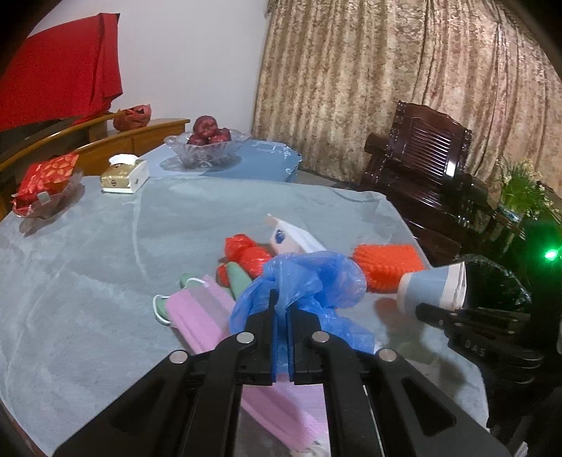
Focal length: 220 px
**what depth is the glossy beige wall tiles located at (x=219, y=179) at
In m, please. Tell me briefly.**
I can't spot any glossy beige wall tiles.

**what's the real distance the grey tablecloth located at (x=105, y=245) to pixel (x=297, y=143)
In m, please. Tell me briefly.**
Looks like 2.187m.

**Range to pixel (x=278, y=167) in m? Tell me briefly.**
That's 0.649m.

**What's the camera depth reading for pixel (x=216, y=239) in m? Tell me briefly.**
The depth is 0.316m.

